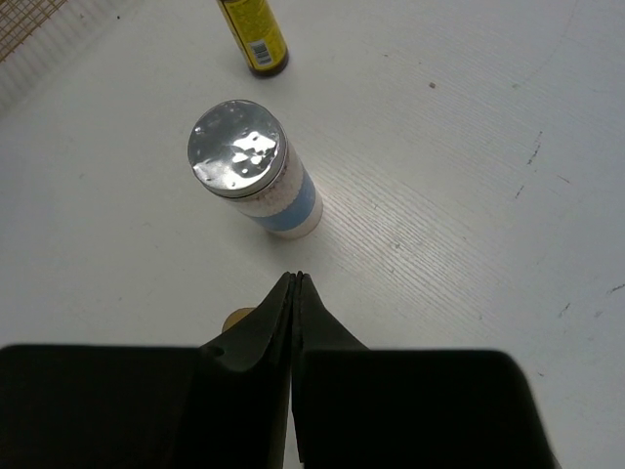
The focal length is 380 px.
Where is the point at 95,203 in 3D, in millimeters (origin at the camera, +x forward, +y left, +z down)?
(405, 232, -39)

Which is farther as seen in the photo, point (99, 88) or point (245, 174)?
point (99, 88)

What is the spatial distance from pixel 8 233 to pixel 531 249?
1.747 ft

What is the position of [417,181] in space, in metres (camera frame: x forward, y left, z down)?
(0.349, -0.096, -0.054)

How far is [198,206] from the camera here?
0.383m

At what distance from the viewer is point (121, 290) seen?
1.256 feet

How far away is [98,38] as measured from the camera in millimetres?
443

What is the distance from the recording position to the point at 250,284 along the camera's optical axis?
36.0 centimetres

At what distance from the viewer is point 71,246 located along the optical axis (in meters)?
0.402

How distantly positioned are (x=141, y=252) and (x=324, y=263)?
18.8cm

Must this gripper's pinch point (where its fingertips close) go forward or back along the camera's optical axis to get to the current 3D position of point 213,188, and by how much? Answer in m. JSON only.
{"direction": "forward", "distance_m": 0.071}

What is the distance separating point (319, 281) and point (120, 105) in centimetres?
29.8

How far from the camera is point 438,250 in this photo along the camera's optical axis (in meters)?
0.336

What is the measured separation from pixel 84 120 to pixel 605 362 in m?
0.555

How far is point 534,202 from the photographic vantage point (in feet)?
1.077

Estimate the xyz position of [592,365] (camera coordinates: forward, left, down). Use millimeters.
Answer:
(300, -222, 100)

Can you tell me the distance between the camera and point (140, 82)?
422mm

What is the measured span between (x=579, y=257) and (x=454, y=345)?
127mm

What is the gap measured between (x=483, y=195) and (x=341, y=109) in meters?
0.156

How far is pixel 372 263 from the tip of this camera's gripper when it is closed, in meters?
0.203

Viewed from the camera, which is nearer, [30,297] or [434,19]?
[434,19]

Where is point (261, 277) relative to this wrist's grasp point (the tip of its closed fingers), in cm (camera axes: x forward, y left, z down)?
(21.0, 4.2, 1.9)

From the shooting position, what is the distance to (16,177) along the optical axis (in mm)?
430

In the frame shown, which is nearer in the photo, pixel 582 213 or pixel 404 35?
pixel 582 213

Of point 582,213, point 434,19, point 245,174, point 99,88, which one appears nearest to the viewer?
point 245,174

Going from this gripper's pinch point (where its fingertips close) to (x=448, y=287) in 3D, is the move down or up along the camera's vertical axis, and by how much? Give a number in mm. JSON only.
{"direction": "down", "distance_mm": 24}

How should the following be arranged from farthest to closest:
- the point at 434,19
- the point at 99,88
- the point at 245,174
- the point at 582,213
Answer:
the point at 99,88 → the point at 434,19 → the point at 582,213 → the point at 245,174
